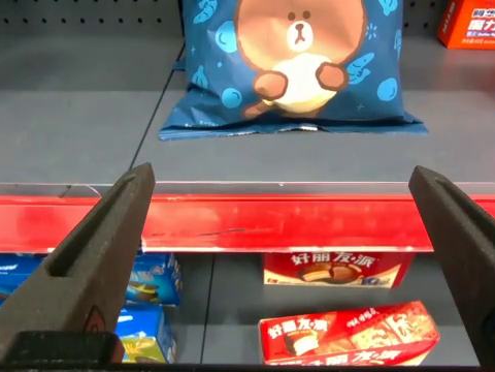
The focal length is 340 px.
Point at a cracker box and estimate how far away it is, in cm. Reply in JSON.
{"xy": [387, 335], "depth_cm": 44.5}
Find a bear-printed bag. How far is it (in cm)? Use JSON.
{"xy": [293, 60], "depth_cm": 22.7}
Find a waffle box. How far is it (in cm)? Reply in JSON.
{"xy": [483, 24], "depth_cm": 40.1}
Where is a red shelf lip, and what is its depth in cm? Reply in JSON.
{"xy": [198, 222], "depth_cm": 22.7}
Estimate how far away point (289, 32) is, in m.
0.221
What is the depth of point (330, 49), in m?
0.226
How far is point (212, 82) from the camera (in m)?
0.237
